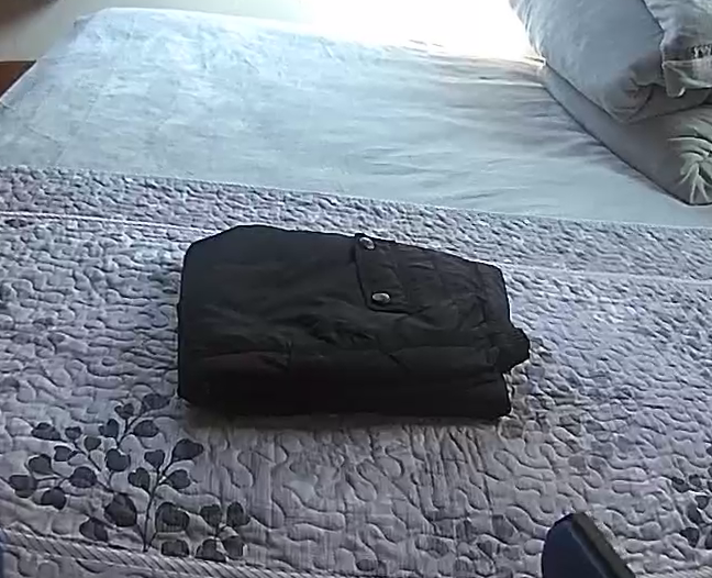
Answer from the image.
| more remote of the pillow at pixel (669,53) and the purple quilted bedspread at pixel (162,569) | The pillow. |
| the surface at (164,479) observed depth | 51.3 cm. |
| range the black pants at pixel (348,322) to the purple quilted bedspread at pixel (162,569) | 27.6 cm. |
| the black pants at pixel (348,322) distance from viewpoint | 61.8 cm. |
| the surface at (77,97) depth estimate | 115.5 cm. |
